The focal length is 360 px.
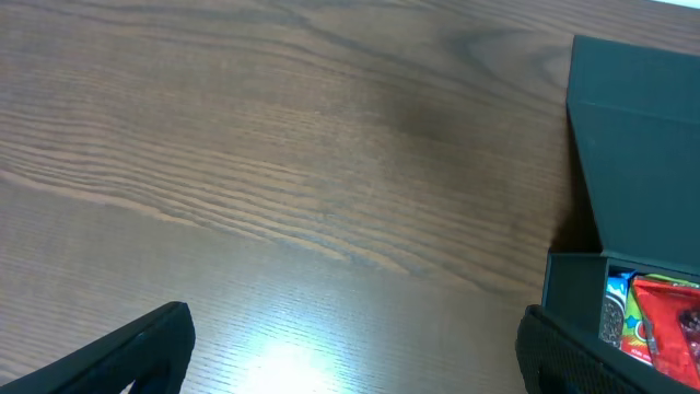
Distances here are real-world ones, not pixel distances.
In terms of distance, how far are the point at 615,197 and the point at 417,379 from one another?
242 millimetres

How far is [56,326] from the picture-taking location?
349mm

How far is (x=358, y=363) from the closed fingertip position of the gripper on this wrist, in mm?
278

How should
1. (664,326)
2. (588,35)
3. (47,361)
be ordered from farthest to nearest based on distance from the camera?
(588,35), (47,361), (664,326)

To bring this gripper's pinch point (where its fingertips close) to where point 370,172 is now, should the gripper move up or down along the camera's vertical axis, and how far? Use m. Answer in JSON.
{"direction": "up", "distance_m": 0.060}

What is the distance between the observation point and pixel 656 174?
1.061ft

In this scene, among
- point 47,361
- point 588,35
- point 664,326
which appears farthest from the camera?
point 588,35

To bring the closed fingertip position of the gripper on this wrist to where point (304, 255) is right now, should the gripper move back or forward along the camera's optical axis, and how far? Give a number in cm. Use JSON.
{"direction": "forward", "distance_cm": 26.2}

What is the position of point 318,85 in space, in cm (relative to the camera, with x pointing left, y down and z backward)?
(3.6, -12.0, -38.3)

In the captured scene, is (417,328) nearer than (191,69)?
Yes

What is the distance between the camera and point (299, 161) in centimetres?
37.1

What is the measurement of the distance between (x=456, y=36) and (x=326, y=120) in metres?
0.172

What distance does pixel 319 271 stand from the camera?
1.164 ft

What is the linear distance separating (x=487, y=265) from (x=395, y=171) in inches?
5.19

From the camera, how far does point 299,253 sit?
358 mm

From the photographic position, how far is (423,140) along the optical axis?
0.373m

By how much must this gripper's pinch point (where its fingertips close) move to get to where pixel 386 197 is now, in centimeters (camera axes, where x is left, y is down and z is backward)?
(-3.6, -3.4, -27.0)

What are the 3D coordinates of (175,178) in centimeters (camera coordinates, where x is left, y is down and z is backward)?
(18.5, -1.9, -36.9)

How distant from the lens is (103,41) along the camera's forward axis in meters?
0.393

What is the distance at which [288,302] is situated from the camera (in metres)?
0.351

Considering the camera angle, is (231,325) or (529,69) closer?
(231,325)

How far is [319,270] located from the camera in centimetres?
35.5

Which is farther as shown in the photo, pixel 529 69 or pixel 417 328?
pixel 529 69

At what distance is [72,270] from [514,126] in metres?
0.480

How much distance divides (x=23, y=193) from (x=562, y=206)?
0.561 meters

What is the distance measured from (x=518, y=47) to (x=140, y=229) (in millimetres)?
447

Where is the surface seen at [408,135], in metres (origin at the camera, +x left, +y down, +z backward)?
(-0.059, -0.065, -0.374)
